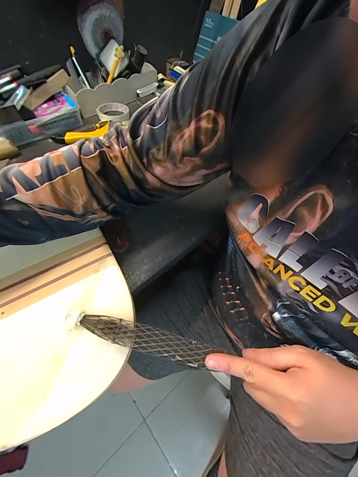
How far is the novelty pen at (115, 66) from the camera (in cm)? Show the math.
Edge pixels: (121, 45), (110, 83)
Physical size parallel to the image plane ≈ 10.6 cm
Apparent size = √((121 − 110)² + (83 − 45)²) = 40 px
Focal length ≈ 190 px
Depth = focal length × physical size ÷ apparent size = 190 × 10.6 ÷ 40 = 50.4 cm
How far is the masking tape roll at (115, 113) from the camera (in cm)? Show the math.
Edge pixels: (96, 112), (129, 112)
Physical size parallel to the image plane ≈ 9.2 cm
Apparent size = 129 − 96 = 33 px
Depth = focal length × physical size ÷ apparent size = 190 × 9.2 ÷ 33 = 53.0 cm
